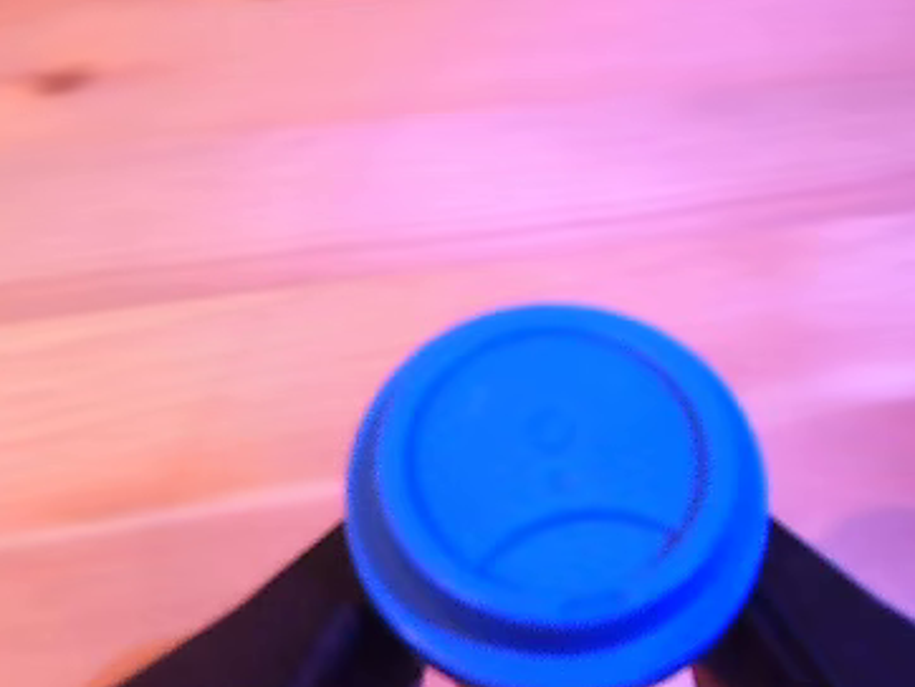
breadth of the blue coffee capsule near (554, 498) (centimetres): 3.1
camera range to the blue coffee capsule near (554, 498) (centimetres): 8.5
